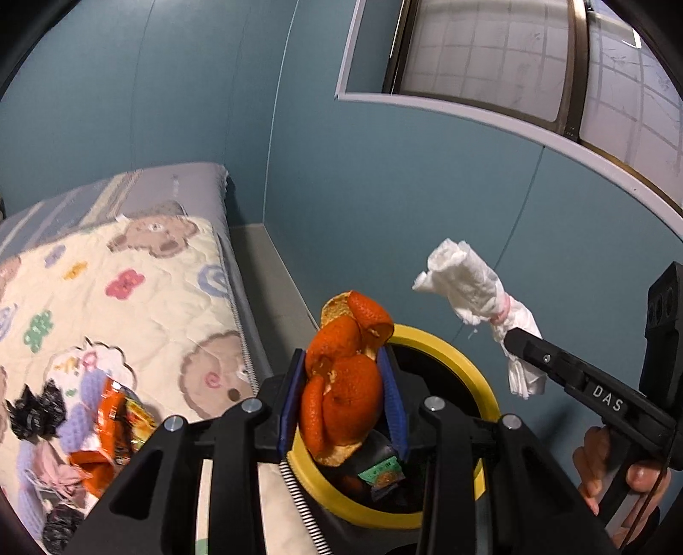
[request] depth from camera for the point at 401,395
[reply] ~8.4 centimeters
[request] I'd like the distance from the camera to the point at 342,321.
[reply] ~11.8 centimeters
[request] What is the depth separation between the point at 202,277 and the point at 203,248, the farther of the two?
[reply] ~7.0 centimeters
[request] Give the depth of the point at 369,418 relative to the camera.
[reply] ~9.4 centimeters
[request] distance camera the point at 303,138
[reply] ~95.4 centimeters
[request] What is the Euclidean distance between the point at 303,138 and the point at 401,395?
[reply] ~111.1 centimeters
